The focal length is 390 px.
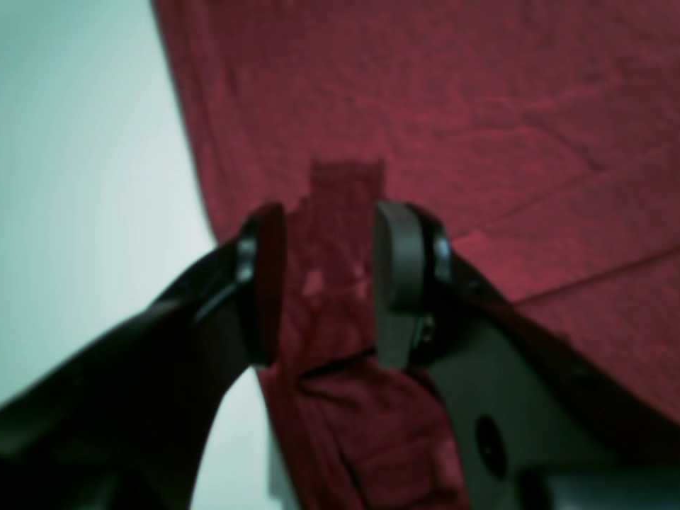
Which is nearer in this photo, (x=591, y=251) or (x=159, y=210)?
(x=591, y=251)

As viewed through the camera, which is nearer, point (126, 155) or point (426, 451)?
point (426, 451)

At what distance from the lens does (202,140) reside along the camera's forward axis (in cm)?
20.7

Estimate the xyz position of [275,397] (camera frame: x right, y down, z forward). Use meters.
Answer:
(-0.031, 0.069, 0.186)

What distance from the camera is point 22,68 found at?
0.857ft

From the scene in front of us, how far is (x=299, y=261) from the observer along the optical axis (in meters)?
0.19

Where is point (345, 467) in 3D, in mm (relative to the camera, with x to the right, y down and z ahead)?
(2, 94, 170)

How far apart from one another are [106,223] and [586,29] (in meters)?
0.26

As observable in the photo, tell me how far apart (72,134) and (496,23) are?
25.0 cm

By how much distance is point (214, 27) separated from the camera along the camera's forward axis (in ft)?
0.68

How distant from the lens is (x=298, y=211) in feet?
0.62

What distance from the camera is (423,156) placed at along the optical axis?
6.76 inches

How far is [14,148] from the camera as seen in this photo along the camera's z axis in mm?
262

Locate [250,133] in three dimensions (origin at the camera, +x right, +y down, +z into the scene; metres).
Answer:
(-0.046, -0.063, 0.200)

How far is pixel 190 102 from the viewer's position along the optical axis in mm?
210

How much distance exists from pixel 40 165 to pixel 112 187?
68 mm

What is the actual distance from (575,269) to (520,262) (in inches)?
0.78

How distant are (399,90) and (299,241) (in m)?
0.08

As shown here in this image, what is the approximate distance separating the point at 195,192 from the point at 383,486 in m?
0.17

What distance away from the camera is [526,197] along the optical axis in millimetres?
156
